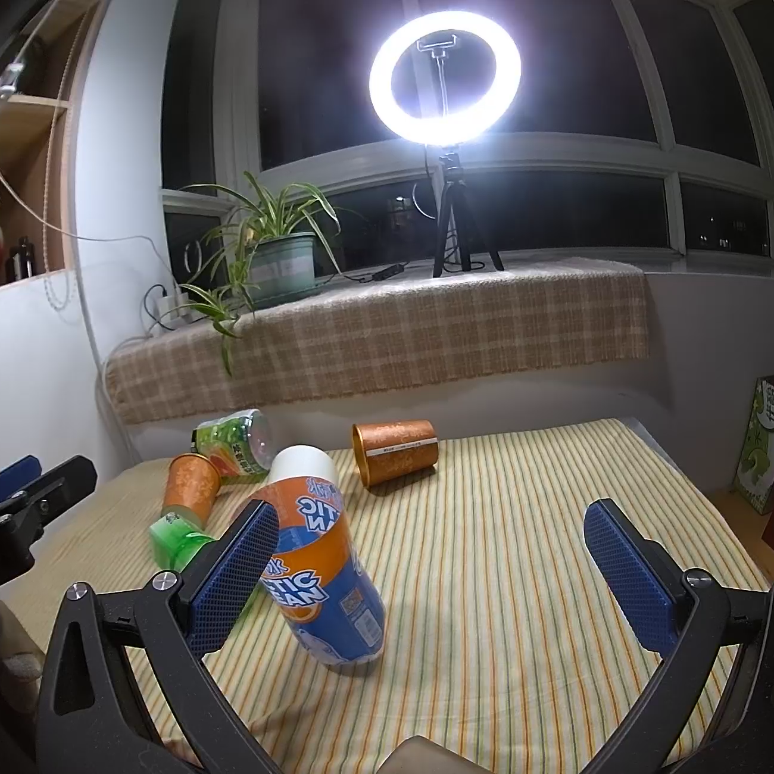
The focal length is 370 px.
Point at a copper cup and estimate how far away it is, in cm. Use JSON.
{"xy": [390, 450], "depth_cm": 36.8}
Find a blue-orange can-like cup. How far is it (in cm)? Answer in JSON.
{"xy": [331, 605], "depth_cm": 16.5}
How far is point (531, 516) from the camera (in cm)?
31.5
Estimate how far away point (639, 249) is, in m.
1.099
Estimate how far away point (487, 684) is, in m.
0.171
